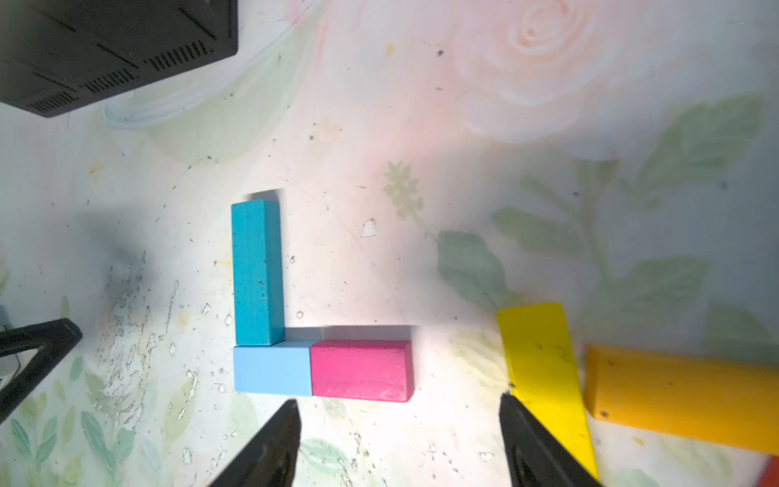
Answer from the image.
1. What lateral correction lines the TCP up with the yellow block near (707, 399)? No need to be exact.
Right by 13 centimeters
2. How far sideways must you move the gripper to be aligned with the light blue block near (258, 285)? No need to be exact.
Left by 9 centimeters
3. Would the gripper have to move left or right to meet the red block near (358, 369)?
Left
